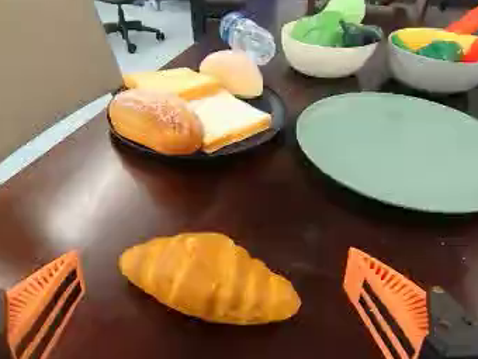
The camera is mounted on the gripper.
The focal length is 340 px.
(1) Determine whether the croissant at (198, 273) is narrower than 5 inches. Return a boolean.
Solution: true
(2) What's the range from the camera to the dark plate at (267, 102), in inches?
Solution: approx. 20.3 inches
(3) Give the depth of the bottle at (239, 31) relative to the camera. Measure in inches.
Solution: approx. 25.5 inches
